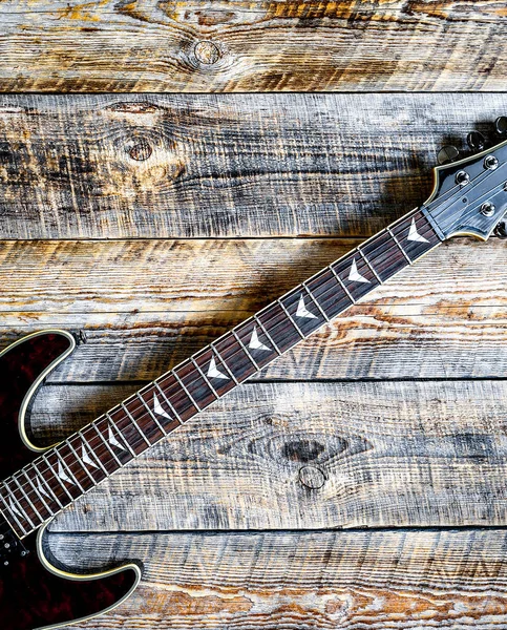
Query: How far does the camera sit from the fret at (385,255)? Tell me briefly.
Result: 94.1 cm, roughly.
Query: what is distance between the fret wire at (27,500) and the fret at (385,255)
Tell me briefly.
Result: approx 43.7 cm
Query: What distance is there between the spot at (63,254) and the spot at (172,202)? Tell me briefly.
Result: Close to 13.0 cm.
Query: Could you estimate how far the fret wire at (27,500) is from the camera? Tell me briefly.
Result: 94.0 cm, roughly.
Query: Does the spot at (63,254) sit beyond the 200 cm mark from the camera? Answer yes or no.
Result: No.
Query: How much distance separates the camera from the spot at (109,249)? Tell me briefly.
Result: Looks like 100.5 cm.
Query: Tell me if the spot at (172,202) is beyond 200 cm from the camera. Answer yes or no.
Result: No.
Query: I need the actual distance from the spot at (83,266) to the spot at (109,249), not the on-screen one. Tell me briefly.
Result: Close to 3.3 cm.
